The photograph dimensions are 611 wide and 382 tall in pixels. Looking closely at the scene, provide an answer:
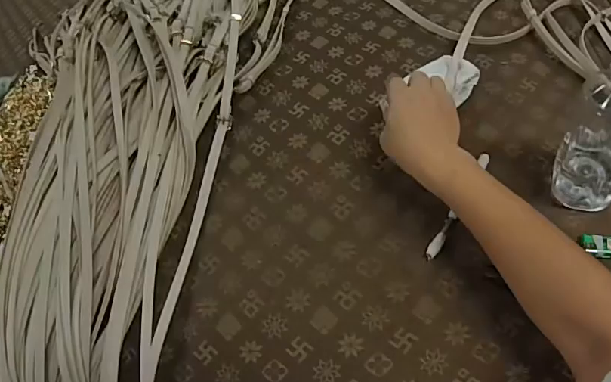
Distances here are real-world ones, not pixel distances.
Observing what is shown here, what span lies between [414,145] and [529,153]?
16.0 centimetres

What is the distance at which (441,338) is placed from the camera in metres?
0.380

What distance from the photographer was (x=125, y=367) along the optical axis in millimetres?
434

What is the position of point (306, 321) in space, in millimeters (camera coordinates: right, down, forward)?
(-2, 121, 422)

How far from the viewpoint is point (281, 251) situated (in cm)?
46.5

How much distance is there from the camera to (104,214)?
0.498m

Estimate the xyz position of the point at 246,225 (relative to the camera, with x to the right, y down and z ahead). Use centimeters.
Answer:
(-6.3, 3.7, 49.0)

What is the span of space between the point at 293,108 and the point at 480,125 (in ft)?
0.731

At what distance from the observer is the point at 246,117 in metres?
0.569

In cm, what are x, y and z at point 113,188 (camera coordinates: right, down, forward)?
(-22.7, 0.0, 51.3)

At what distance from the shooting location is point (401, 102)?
0.418 metres

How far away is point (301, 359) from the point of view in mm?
402

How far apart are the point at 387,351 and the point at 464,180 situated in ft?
0.538

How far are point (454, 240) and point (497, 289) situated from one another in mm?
63

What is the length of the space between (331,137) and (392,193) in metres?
0.103

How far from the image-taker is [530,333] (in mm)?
358

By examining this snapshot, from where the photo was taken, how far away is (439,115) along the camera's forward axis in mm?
407
